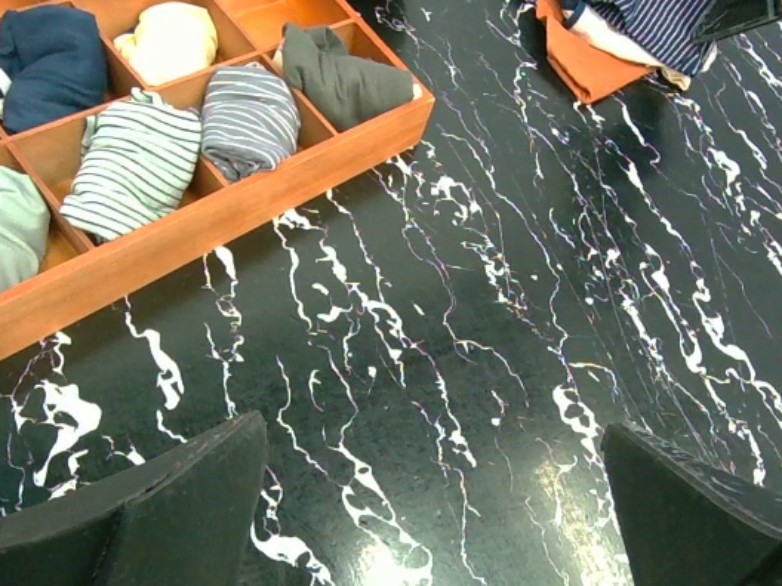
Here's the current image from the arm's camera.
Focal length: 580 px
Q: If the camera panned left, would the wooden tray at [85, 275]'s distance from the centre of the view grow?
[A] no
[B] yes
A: A
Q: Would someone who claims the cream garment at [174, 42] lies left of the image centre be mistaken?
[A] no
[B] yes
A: A
